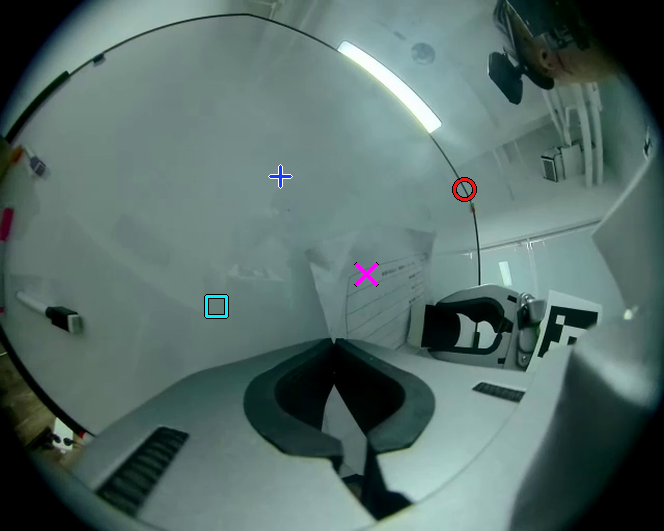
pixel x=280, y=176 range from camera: 12.2cm.
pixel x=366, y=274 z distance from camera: 15.1cm.
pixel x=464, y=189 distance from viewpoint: 53.2cm.
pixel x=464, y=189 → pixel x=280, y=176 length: 79.5cm.
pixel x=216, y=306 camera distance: 9.0cm.
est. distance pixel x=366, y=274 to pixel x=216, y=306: 12.9cm.
